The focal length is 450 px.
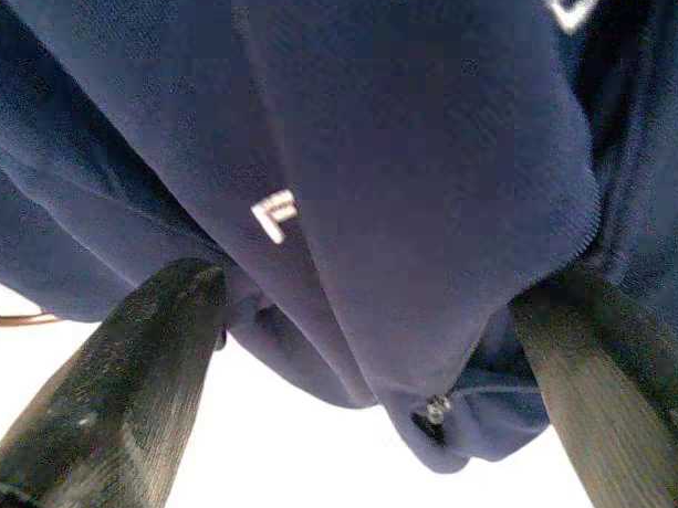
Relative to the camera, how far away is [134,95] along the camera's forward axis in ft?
0.288

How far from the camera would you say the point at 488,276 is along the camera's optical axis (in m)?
0.077

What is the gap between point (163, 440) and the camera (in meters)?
0.067

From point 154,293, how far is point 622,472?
77 mm

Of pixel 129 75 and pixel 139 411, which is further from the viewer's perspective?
pixel 129 75

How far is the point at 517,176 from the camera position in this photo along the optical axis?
6.7 cm

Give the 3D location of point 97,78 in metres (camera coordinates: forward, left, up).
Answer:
(0.086, 0.046, 0.034)

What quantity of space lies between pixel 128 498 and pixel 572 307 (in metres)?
0.076

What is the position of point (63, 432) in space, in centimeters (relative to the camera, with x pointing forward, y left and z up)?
(5.4, 3.3, -2.2)

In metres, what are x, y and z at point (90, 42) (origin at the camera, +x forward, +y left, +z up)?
(0.081, 0.045, 0.039)

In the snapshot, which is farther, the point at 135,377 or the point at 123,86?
the point at 123,86

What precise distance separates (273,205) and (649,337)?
0.241ft

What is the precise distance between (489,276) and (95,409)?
62 millimetres

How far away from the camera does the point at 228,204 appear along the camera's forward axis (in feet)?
0.335

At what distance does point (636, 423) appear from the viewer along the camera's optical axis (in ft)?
0.200

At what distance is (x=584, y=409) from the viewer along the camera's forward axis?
0.072 metres

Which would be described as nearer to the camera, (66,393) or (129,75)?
(66,393)

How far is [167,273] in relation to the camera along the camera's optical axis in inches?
3.23

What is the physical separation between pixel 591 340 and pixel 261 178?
0.226 ft

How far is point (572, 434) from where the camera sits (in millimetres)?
76

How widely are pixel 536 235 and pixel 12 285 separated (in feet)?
0.602
